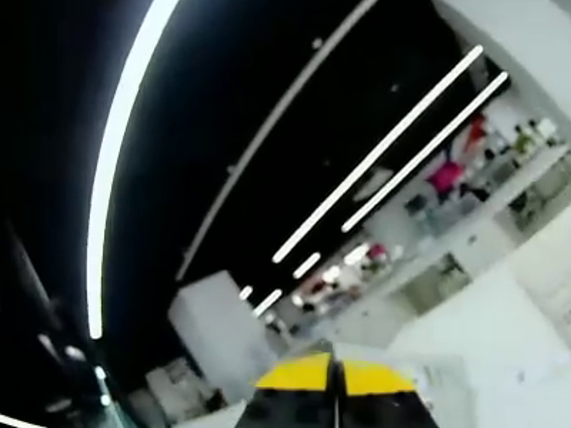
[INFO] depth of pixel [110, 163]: 1.89m.
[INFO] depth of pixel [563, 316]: 0.11m.
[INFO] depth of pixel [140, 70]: 1.48m.
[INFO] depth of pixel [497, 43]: 1.63m.
